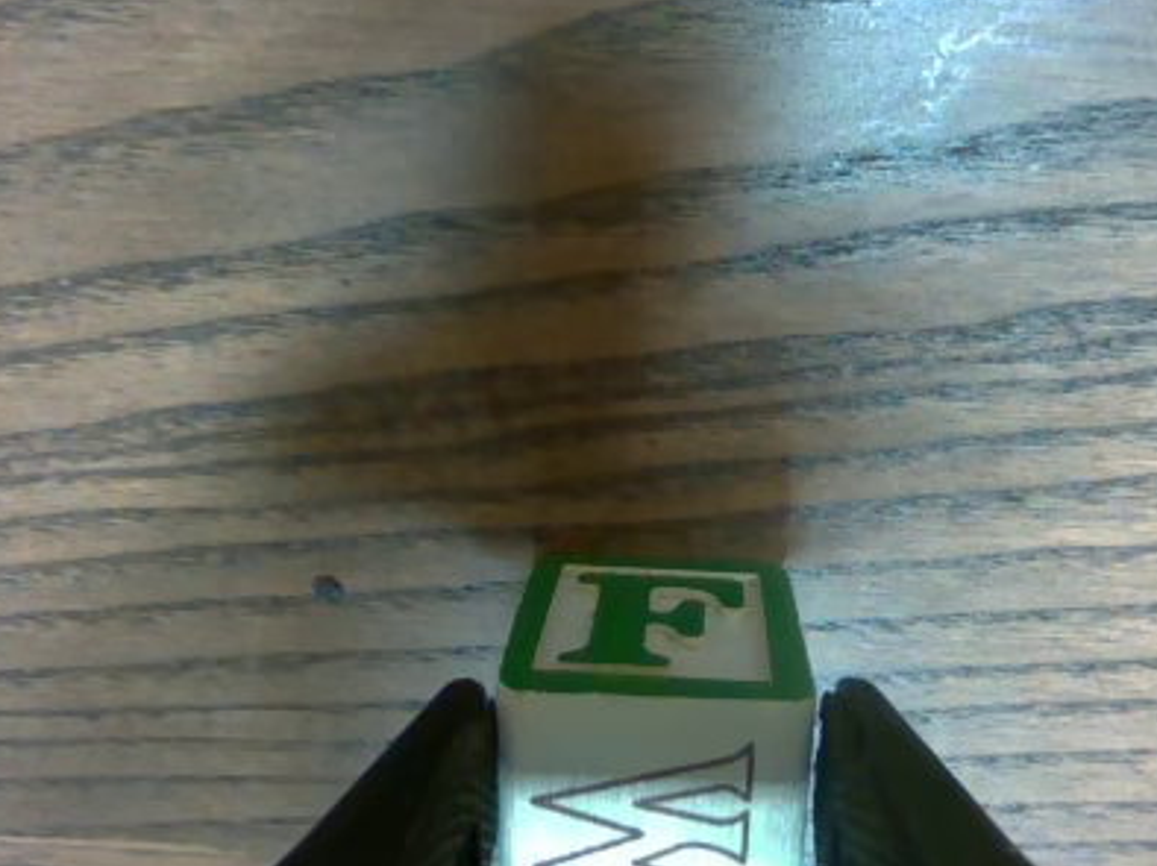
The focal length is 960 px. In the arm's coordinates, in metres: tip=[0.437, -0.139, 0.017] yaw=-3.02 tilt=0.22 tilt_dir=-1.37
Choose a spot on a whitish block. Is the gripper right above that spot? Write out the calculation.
Whitish block: pixel (656, 700)
Going straight down, the gripper lands at: (634, 732)
Offset right in the image ≈ 0.002 m
Offset up in the image ≈ 0.010 m
Image right, in the arm's axes = (cos(yaw), sin(yaw)) = (cos(-3.02), sin(-3.02)) = (-0.993, -0.121)
Image up, in the arm's axes = (-sin(yaw), cos(yaw)) = (0.121, -0.993)
Move = offset right · image right + offset up · image up = 0.002 · (-0.993, -0.121) + 0.010 · (0.121, -0.993) = (-0.001, -0.010) m
New position = tip + move = (0.437, -0.139) + (-0.001, -0.010) = (0.436, -0.149) m
Distance to move = √((-0.001)² + (-0.010)²) = 0.010 m
Lined up (within 0.02 m)? 0.010 < 0.02, so yes
